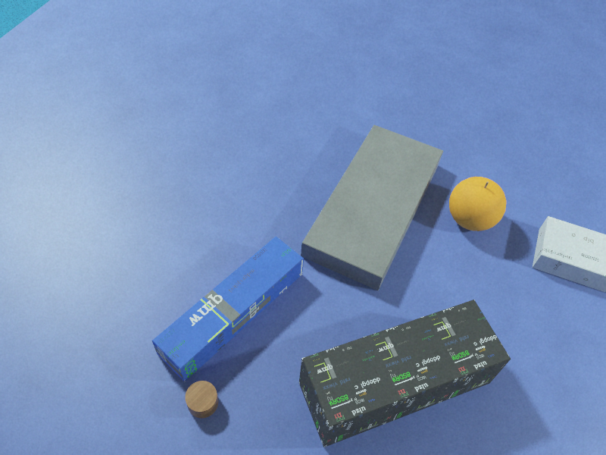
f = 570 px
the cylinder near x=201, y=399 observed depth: 22.6 inches
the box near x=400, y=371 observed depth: 21.7 inches
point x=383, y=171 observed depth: 29.6 inches
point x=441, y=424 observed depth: 23.2 inches
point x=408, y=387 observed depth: 21.3 inches
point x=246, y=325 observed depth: 25.4 inches
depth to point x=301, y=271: 26.7 inches
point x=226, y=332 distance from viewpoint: 24.1 inches
